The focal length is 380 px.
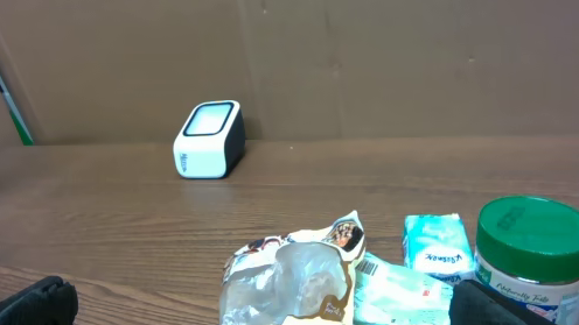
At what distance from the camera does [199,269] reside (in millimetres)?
398

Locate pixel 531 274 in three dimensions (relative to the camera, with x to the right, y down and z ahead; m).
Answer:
(0.151, 0.070, 0.244)

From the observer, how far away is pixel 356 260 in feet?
1.054

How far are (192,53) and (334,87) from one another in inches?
10.48

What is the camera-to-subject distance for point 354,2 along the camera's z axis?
1.807ft

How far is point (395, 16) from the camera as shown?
0.543 meters

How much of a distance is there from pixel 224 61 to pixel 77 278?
1.364 ft

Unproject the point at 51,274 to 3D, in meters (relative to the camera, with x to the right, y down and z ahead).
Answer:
(-0.279, 0.132, 0.428)

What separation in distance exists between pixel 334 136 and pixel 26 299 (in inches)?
23.72

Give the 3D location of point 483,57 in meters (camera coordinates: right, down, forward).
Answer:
(0.266, -0.145, 0.531)

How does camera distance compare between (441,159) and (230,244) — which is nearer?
(230,244)

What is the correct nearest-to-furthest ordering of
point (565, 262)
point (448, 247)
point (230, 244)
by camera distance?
point (565, 262), point (448, 247), point (230, 244)

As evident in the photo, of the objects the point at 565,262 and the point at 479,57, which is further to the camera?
the point at 479,57

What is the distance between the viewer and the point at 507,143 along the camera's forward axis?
542mm

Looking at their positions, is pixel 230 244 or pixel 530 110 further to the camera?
pixel 530 110

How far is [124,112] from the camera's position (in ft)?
2.603

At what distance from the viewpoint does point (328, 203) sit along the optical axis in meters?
0.476

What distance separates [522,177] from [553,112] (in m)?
0.142

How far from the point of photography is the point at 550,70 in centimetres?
51.3

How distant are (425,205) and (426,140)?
0.180 meters

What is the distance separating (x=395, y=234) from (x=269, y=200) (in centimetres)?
17.3

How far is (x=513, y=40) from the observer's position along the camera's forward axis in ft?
1.677

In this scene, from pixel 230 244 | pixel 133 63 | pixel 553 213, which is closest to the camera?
pixel 553 213
